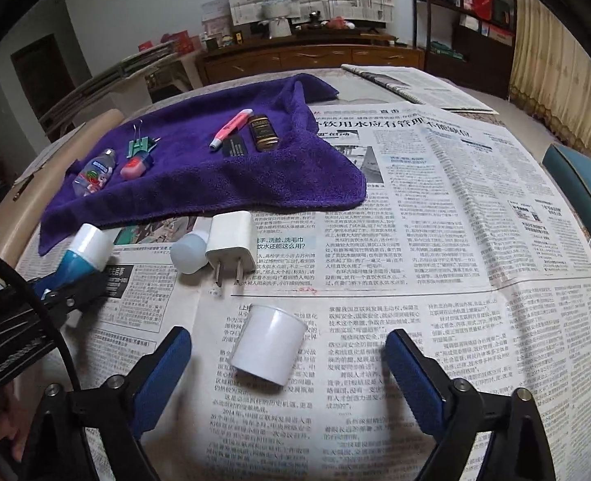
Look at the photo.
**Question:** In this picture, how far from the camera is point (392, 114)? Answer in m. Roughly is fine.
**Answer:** 0.27

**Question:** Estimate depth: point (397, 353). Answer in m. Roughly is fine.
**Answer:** 0.09

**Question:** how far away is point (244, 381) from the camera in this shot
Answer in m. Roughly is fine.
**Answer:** 0.11

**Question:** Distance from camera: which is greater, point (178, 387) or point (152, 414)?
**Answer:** point (178, 387)

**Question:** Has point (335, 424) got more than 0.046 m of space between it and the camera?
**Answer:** yes

